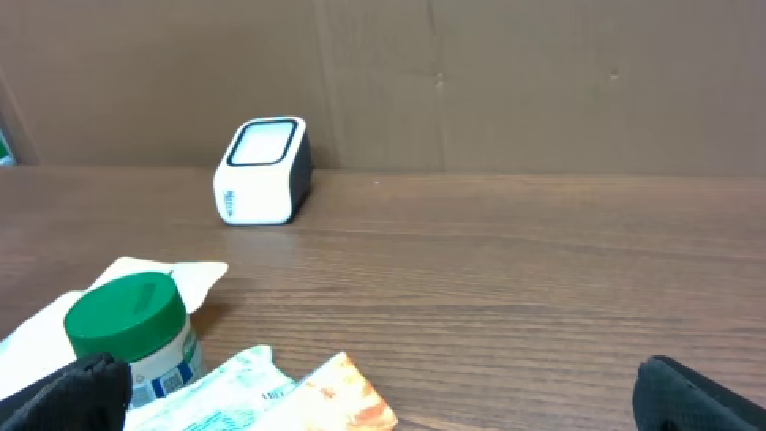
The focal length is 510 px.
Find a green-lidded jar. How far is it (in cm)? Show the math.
Location: (128, 319)
Edge pixels: (110, 283), (158, 397)
Apparent span = sqrt((158 - 110)^2 + (397 - 283)^2) = 124 px
Physical span: about 8.0 cm
Distance from the camera = focal length * physical span / apparent span = 510 * 8.0 / 124 = 32.9 cm
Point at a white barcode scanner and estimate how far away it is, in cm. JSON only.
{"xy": [264, 171], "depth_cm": 55.8}
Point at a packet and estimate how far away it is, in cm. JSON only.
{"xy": [330, 420], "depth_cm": 27.6}
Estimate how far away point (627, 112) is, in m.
0.552
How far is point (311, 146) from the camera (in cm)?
71.2
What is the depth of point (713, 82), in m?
0.512
